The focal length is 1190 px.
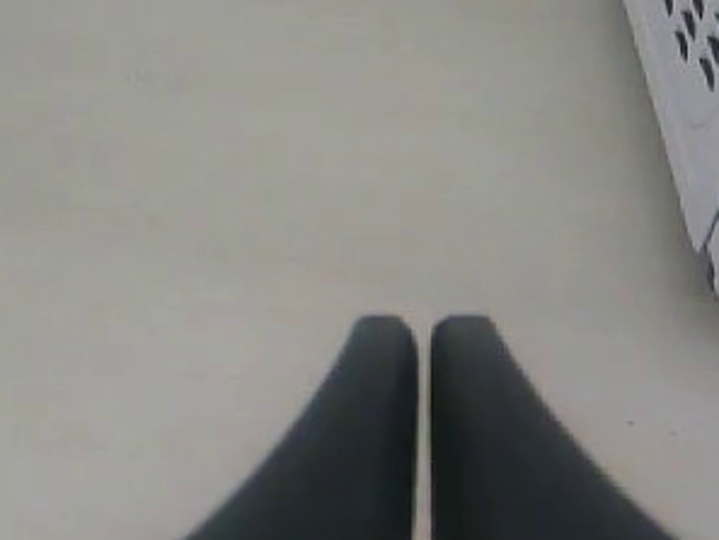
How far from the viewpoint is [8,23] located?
0.529 metres

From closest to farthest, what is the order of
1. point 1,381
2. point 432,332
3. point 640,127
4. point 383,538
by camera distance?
point 383,538
point 432,332
point 1,381
point 640,127

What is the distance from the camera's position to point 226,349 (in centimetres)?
39.1

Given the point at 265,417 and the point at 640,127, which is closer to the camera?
the point at 265,417

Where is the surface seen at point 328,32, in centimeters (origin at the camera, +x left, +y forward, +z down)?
(1.5, 56.5, -11.4)

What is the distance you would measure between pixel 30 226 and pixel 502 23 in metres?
0.278

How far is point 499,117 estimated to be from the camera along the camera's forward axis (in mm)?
527

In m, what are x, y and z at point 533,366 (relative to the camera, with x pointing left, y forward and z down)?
(-0.059, 0.404, 0.032)

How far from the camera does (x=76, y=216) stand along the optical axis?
0.433 meters

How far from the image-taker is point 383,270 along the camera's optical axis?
1.418 feet

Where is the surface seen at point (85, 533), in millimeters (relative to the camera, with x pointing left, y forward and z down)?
(72, 332, 69)

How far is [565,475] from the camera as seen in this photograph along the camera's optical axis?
0.278 ft

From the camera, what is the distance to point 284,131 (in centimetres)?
49.4

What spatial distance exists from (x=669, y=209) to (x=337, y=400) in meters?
0.413

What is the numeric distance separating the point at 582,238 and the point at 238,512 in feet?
1.304

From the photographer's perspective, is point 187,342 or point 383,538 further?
point 187,342

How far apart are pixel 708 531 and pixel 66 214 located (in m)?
0.241

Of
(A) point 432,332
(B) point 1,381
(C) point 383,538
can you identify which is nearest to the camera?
(C) point 383,538

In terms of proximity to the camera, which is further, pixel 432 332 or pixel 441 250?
pixel 441 250

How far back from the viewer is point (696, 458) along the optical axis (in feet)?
1.252

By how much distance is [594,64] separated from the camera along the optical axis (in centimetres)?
57.7

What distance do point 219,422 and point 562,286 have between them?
0.142 meters

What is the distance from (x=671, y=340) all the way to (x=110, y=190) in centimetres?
21.2
